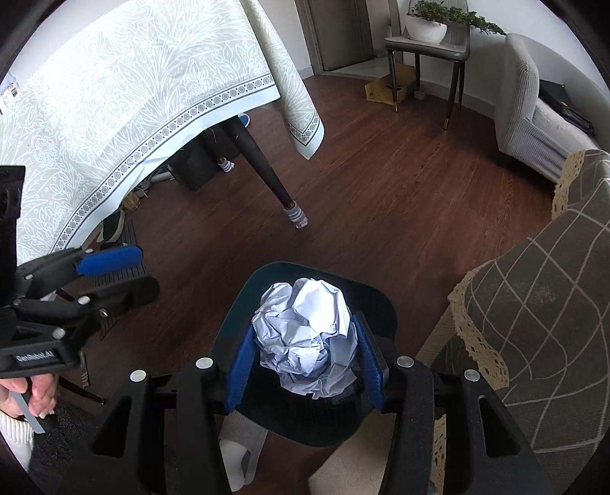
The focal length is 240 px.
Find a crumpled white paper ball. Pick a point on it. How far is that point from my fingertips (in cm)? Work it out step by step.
Where the fingertips would meet: pixel (306, 321), depth ≈ 12.9 cm
Crumpled white paper ball: pixel (309, 335), depth ≈ 9.3 cm
Forward = object depth − fingertip depth = 9.3 − 12.9 = -3.6 cm
Right of the fingertips ≈ 0.1 cm
Down from the fingertips ≈ -0.4 cm
Total distance = √(forward² + right² + down²) = √((-3.6)² + 0.1² + (-0.4)²) = 3.6 cm
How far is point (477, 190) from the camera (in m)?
0.671
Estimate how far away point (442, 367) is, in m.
0.338
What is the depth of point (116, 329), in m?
0.705
